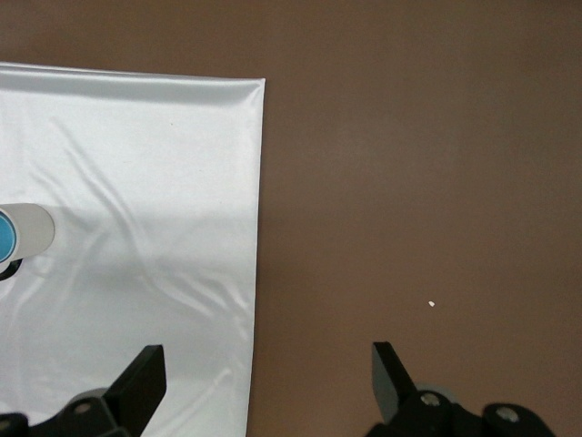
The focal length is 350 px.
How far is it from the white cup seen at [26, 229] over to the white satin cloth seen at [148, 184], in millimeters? 192 millimetres
